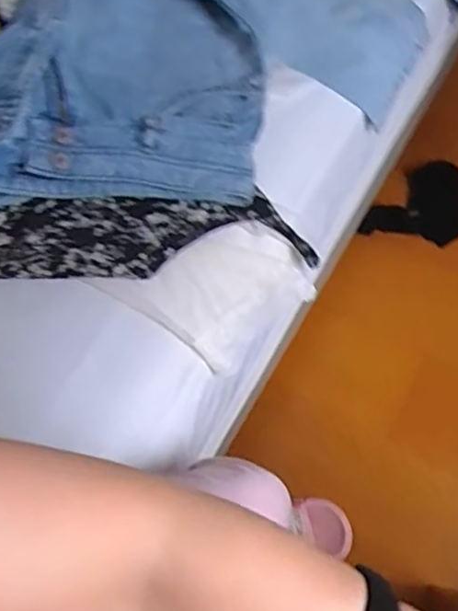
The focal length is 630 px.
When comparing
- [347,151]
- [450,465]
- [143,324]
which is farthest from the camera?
[450,465]

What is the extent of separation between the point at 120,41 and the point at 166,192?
166 mm

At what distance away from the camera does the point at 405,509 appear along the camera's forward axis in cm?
95.1

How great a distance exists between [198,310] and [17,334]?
0.163m

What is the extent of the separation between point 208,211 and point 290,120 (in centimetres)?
13.8

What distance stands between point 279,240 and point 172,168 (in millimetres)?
123

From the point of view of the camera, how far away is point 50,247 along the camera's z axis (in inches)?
23.11

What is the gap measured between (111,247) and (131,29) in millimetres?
229

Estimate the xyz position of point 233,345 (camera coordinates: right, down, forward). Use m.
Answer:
(0.005, 0.037, 0.590)

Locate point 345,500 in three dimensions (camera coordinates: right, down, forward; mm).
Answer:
(186, 309, 986)

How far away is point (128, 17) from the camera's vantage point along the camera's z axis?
0.632 m

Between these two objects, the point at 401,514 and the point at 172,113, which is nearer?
the point at 172,113

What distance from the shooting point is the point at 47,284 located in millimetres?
582

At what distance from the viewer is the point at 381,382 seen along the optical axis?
1.012 meters

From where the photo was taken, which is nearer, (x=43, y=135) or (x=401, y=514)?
(x=43, y=135)

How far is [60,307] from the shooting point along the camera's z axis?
581 mm

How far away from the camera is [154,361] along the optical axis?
574 mm

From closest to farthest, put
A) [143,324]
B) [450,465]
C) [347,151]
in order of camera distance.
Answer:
[143,324], [347,151], [450,465]

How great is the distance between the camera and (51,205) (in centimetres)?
60.6

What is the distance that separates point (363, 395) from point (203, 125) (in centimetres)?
56.5

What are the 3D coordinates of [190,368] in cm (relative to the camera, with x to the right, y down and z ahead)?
(-3.3, 5.7, 57.0)

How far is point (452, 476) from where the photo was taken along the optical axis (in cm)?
94.2
